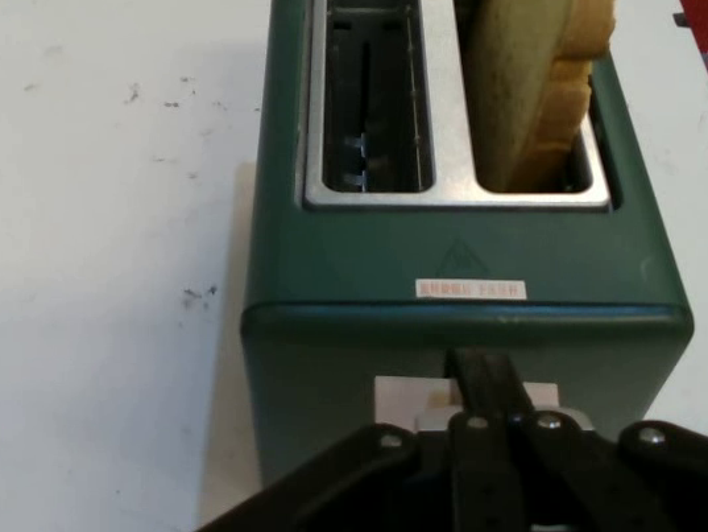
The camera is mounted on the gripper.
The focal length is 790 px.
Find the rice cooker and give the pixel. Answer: Not found
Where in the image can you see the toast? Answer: column 535, row 61
